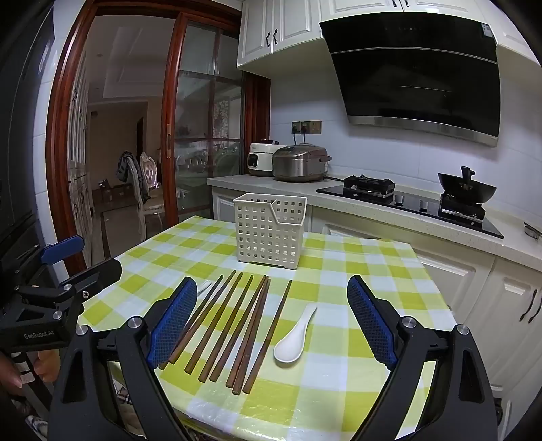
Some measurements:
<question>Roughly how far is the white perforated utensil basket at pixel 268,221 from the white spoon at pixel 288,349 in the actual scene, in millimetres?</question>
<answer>260</answer>
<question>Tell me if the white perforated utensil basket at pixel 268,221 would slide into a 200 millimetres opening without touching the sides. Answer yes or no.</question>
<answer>yes</answer>
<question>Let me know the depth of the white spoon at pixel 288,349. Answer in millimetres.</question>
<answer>237</answer>
